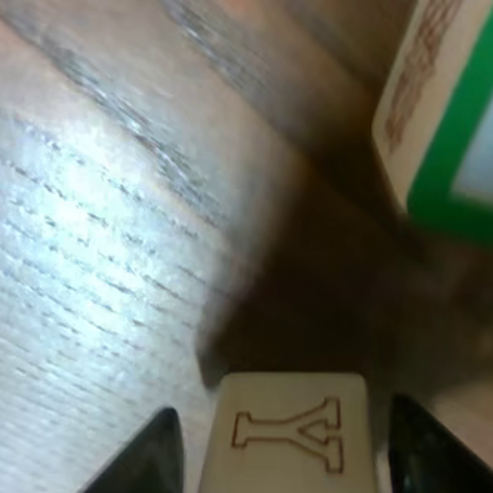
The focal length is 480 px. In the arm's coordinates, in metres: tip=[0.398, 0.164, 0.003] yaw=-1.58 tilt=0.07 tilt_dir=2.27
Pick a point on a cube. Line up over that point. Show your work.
Cube: pixel (287, 475)
Spot straight below the gripper: (271, 440)
Error right in the image ≈ 0.004 m
Error up in the image ≈ 0.008 m (as if seen from straight overhead; perspective puts the point's pixel below the landing spot)
Image right, in the arm's axes = (cos(yaw), sin(yaw)) = (cos(-1.58), sin(-1.58)) = (-0.009, -1.000)
Image up, in the arm's axes = (-sin(yaw), cos(yaw)) = (1.000, -0.009)
Move = error right × image right + error up × image up = 0.004 × (-0.009, -1.000) + 0.008 × (1.000, -0.009) = (0.008, -0.004) m
New position = tip + move = (0.398, 0.164) + (0.008, -0.004) = (0.406, 0.160) m
Length of the move = √(0.008² + (-0.004)²) = 0.009 m
Lined up before moving (within 0.02 m)? 0.009 < 0.02, so yes
